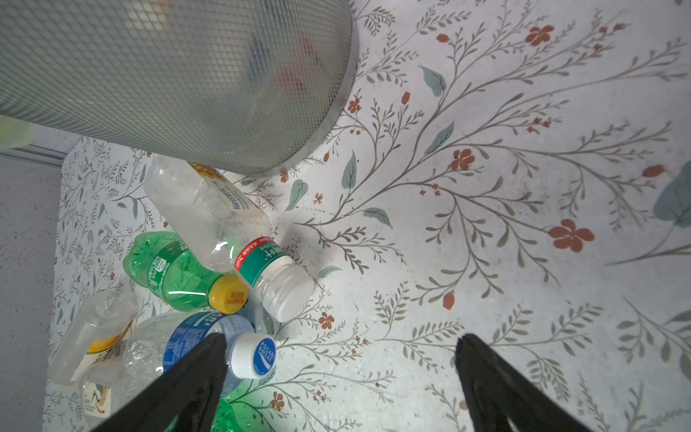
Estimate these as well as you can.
Which way in the image, up or down, should the robot move the plastic bottles at (202, 209) to put it at the bin at (187, 75)?
1: up
2: down
1
which direction in depth does the bin at (187, 75) travel to get to the plastic bottles at (202, 209): farther from the camera or closer to it?
1: farther
2: closer
1
If the goal is to move the gripper away from the bin at (187, 75), is the correct sideways direction left or right?
1: left
2: right
2
Would the plastic bottles at (202, 209) need to be nudged right or left to be horizontally centred in the image?
1: left
2: right
2
